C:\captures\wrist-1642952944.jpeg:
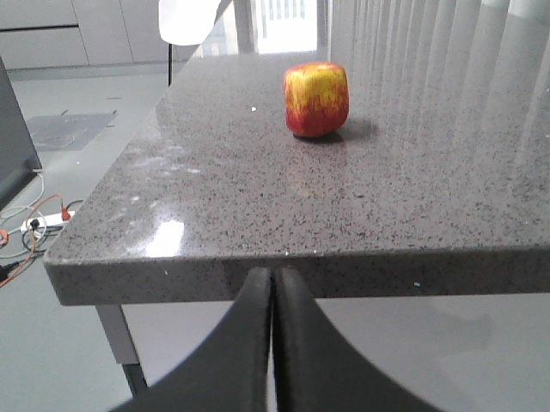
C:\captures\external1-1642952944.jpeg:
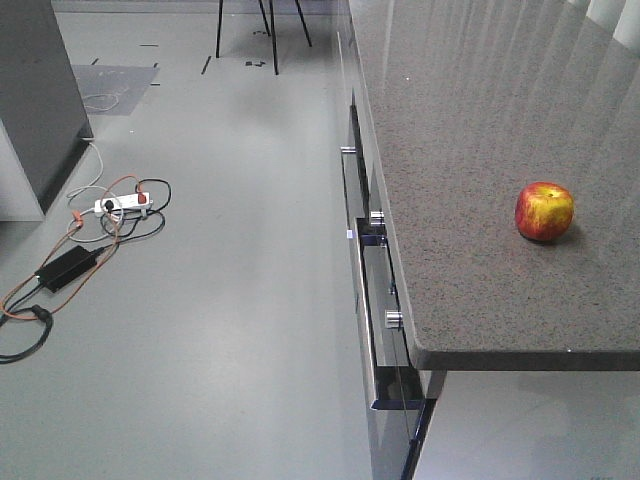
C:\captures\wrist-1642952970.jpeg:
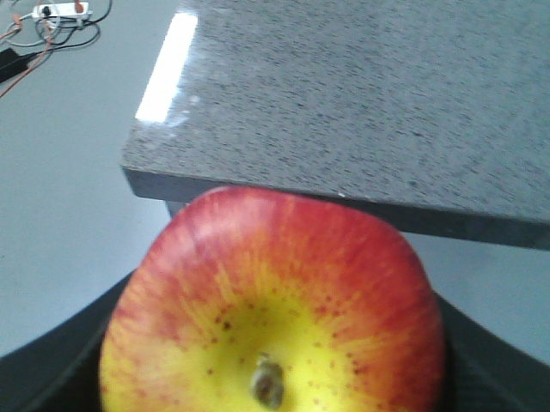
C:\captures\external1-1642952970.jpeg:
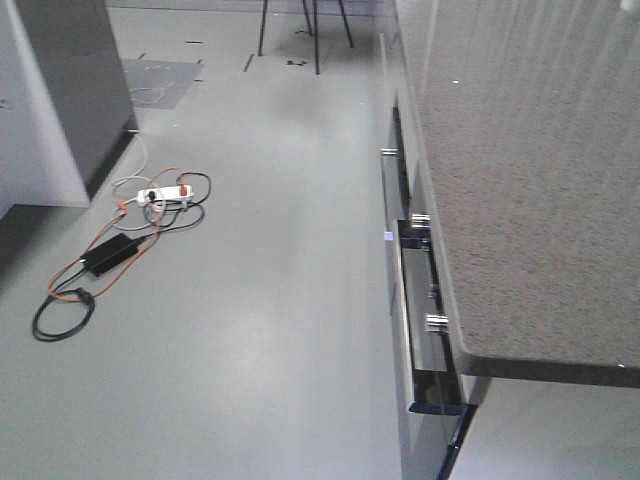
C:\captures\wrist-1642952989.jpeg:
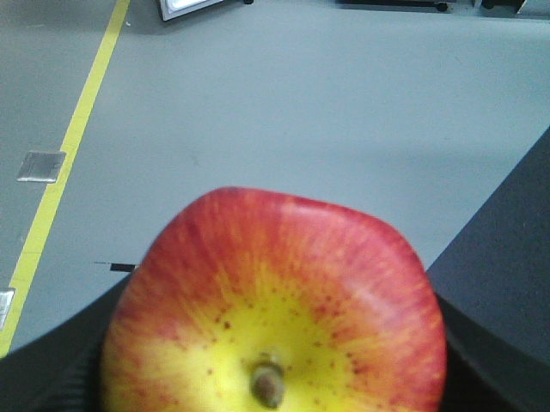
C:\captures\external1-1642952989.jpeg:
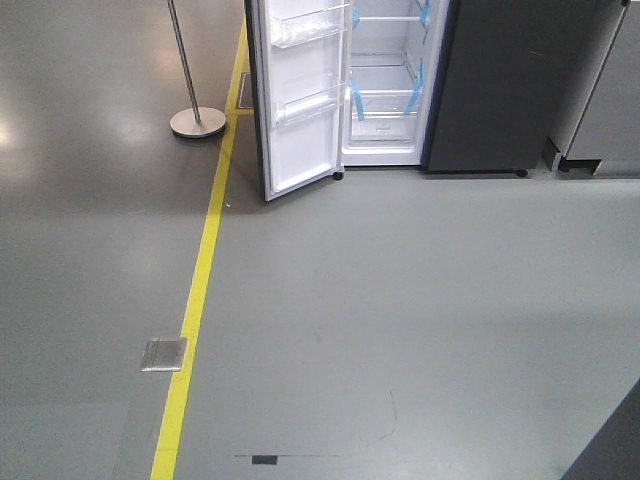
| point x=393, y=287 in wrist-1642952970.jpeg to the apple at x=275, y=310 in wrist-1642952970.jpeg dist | 0.9 inches |
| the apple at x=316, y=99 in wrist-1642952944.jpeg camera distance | 15.4 inches |
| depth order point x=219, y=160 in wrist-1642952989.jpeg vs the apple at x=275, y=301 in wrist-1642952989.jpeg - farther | Point x=219, y=160 in wrist-1642952989.jpeg |
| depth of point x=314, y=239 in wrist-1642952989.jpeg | 3.4 inches |
